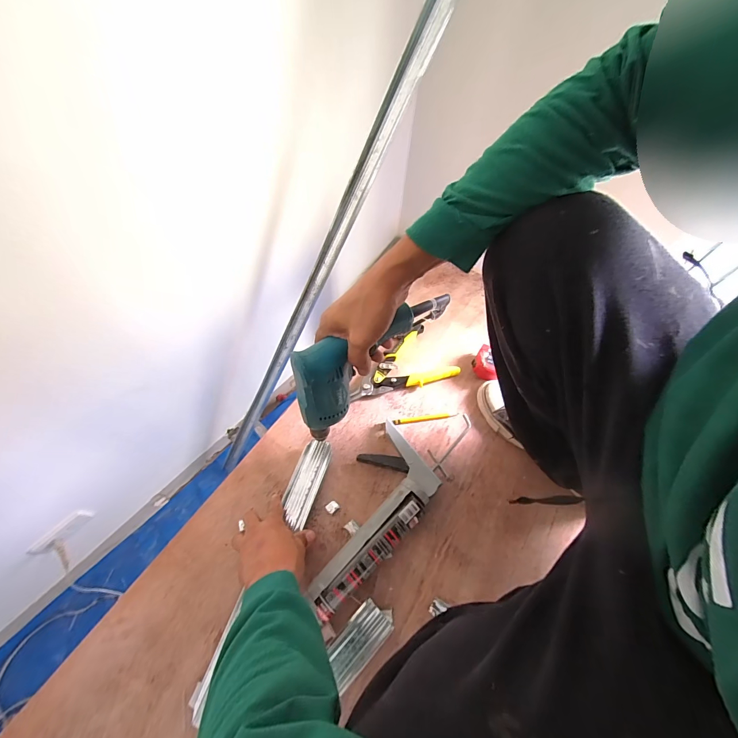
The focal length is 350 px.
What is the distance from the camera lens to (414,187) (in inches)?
43.33

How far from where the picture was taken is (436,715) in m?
0.19

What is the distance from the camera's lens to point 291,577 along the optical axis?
0.38m

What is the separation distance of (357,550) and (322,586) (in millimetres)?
66

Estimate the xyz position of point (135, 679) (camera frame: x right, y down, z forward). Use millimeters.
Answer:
(-316, 422, 470)

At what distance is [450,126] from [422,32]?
0.36 meters

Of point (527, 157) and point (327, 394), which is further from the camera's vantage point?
point (327, 394)

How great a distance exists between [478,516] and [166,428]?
0.92 m

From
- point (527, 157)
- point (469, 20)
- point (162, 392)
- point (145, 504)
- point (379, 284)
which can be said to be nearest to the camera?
point (527, 157)

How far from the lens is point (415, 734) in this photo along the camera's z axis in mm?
183

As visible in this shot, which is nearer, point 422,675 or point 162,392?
point 422,675

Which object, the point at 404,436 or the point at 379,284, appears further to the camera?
the point at 404,436

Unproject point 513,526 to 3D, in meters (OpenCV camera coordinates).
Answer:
(0.247, 0.269, 0.591)

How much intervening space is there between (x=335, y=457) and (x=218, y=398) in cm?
69.7

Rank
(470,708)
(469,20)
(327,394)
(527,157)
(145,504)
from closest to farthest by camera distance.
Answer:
(470,708) < (527,157) < (327,394) < (469,20) < (145,504)

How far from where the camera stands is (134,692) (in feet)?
1.51

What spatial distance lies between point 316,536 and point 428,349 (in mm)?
420

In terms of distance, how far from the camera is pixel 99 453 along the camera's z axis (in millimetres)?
907

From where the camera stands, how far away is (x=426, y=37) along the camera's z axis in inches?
23.48

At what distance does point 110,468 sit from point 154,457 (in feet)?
0.41

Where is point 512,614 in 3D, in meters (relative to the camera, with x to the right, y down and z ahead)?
(0.106, 0.182, 0.256)

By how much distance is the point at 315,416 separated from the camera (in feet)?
1.61

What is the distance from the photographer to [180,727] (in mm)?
442
